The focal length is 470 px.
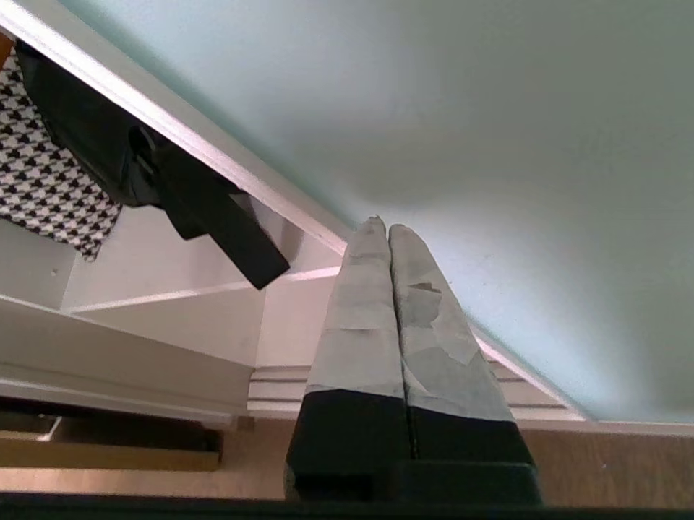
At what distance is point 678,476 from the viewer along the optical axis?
0.66 metres

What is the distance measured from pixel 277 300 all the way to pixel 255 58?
102.6 centimetres

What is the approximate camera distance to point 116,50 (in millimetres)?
93

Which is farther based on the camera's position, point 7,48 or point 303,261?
point 7,48

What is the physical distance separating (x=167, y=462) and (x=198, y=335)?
0.32 metres

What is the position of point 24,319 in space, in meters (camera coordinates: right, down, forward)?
(-0.492, 0.091, 0.697)

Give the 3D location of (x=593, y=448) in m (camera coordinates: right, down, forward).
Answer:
(0.387, 0.296, 0.731)

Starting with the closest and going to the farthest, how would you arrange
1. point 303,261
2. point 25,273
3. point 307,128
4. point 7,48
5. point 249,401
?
point 307,128 → point 303,261 → point 7,48 → point 25,273 → point 249,401

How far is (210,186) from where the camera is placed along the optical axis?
41.3 centimetres

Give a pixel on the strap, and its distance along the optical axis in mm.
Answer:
(232, 231), 419 mm

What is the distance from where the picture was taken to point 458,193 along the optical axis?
13.1cm

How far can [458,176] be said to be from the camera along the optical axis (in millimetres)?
128

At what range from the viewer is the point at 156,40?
93 millimetres

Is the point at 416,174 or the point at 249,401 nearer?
the point at 416,174

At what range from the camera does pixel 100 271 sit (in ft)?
2.25

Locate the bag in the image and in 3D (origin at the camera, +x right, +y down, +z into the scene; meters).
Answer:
[94, 136], at (-0.251, -0.122, 0.457)

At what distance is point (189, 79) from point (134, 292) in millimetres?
582

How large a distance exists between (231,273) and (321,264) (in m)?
0.14

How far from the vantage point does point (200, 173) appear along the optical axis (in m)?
0.41
